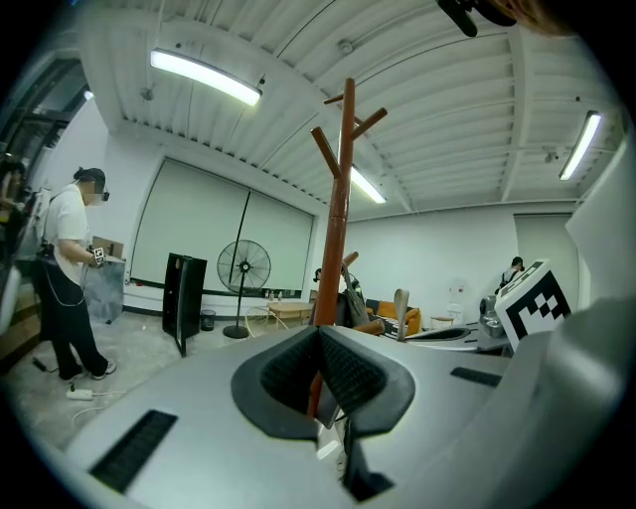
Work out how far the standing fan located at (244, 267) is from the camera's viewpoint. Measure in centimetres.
249 centimetres
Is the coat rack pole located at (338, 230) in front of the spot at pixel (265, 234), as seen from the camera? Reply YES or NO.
YES
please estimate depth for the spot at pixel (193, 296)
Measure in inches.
71 inches
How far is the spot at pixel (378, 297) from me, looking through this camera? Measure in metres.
4.20 metres
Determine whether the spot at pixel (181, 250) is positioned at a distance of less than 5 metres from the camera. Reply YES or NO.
YES
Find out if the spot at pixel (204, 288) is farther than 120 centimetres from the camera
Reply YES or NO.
YES
